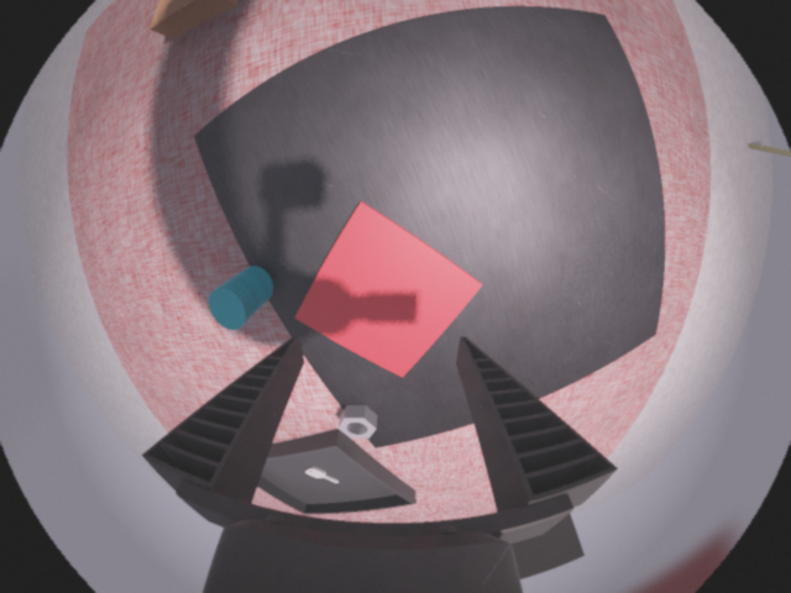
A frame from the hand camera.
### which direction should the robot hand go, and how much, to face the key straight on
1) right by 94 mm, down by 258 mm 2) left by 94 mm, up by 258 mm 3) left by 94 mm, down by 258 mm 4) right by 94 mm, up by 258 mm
3

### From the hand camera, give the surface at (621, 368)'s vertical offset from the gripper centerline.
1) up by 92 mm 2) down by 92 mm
2

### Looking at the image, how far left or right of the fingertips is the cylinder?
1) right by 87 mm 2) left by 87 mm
2

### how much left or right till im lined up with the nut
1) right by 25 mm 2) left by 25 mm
2

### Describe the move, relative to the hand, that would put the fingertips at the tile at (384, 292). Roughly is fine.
right by 2 mm, up by 8 mm, forward by 59 mm

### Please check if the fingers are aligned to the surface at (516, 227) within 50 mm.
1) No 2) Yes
1

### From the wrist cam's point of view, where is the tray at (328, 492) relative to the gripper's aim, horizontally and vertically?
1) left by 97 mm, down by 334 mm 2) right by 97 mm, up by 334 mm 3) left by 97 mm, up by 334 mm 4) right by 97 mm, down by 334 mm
1

